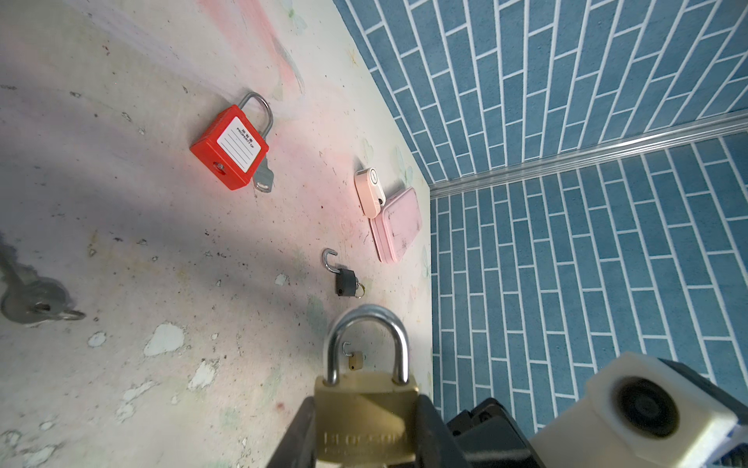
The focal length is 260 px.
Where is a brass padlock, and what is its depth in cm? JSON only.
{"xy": [364, 403], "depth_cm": 8.4}
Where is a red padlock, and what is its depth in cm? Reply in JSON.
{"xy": [232, 148], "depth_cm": 19.4}
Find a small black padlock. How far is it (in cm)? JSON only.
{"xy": [346, 281], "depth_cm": 32.8}
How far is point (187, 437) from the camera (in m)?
0.17
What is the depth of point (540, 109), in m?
0.58
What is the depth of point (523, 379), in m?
0.62
